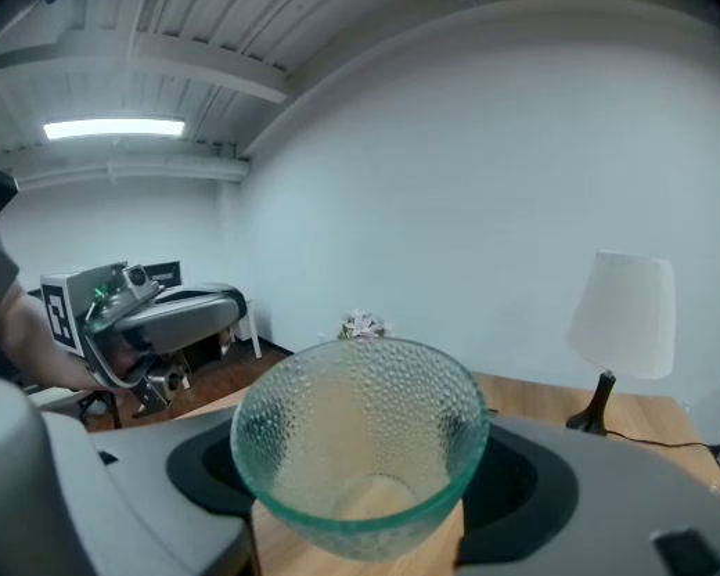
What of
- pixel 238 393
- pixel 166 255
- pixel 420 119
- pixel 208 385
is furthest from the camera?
pixel 166 255

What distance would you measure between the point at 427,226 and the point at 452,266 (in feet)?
0.87

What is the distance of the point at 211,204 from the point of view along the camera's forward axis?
2.50 metres

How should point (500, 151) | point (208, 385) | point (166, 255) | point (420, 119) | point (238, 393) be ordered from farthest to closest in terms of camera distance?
point (166, 255) > point (208, 385) > point (420, 119) > point (500, 151) > point (238, 393)

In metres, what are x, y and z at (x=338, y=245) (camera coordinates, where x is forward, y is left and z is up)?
(1.577, 0.163, 0.322)

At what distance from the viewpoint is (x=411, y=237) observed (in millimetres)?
1209

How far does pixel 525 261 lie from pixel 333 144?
147.3cm

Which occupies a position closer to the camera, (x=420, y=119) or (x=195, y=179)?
(x=420, y=119)

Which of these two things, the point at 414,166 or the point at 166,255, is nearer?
the point at 414,166

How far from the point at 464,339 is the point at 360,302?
2.516 feet

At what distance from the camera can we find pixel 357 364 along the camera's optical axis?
0.10 m

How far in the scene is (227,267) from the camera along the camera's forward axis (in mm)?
2701

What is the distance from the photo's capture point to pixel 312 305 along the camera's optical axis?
191.4 centimetres

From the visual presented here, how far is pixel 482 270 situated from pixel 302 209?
1.48 metres

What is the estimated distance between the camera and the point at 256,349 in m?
2.30

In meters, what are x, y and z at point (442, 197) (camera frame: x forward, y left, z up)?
(1.050, -0.441, 0.493)

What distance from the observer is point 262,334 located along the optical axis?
272.8cm

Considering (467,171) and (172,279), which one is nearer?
(467,171)

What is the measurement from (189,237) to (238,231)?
706 mm

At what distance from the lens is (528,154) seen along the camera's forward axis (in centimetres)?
73.3

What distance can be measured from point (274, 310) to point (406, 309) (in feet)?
5.52

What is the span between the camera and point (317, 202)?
1622 mm

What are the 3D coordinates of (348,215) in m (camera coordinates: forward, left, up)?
(1.463, 0.084, 0.521)
